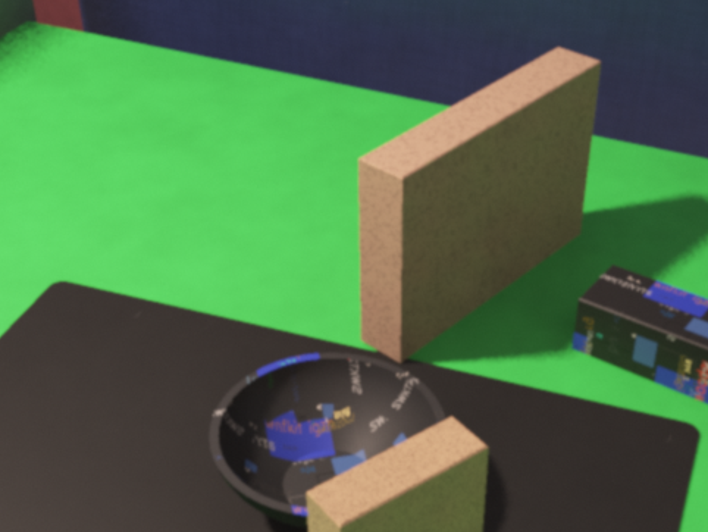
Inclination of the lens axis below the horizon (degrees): 35°
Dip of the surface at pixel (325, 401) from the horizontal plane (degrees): 49°
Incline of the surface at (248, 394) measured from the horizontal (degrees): 70°
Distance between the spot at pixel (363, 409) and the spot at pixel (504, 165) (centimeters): 16.7 cm
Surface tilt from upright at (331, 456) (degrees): 88°
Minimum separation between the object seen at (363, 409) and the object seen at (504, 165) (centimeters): 4.9 cm
